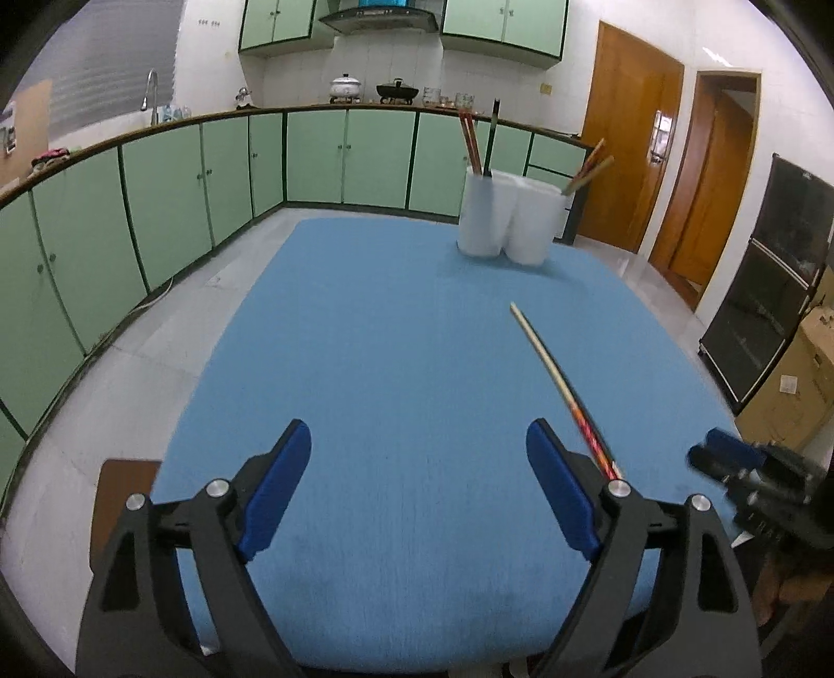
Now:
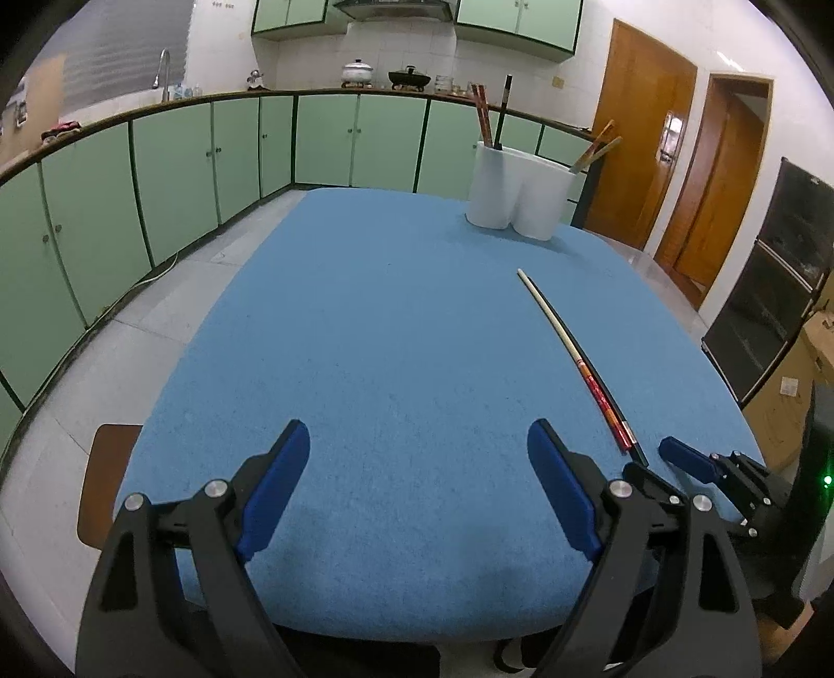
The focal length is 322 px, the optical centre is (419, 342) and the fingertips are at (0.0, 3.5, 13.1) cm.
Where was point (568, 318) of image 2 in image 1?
[556, 352]
